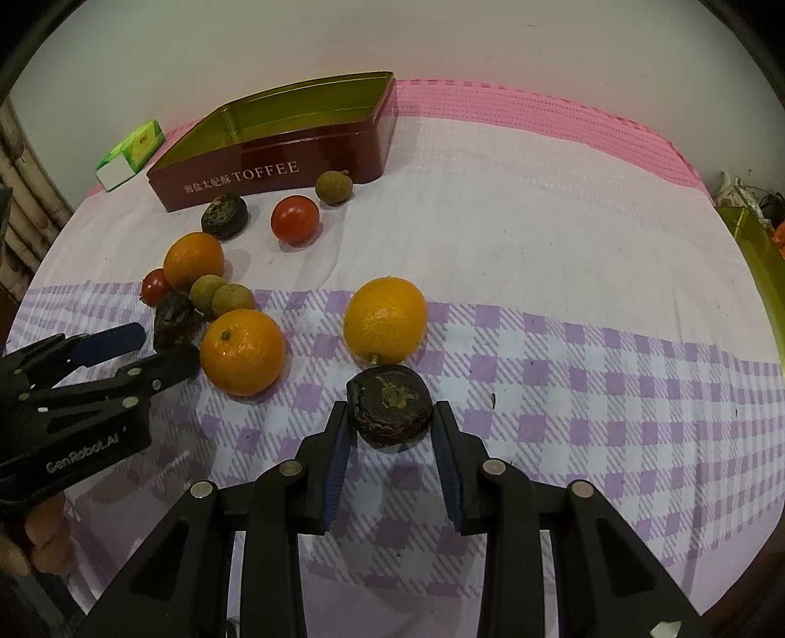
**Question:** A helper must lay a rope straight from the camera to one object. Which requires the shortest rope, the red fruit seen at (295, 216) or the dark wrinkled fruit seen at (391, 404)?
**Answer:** The dark wrinkled fruit.

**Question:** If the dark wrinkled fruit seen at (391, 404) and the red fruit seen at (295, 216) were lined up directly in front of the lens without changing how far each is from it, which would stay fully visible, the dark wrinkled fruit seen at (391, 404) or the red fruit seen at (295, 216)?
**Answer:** The dark wrinkled fruit.

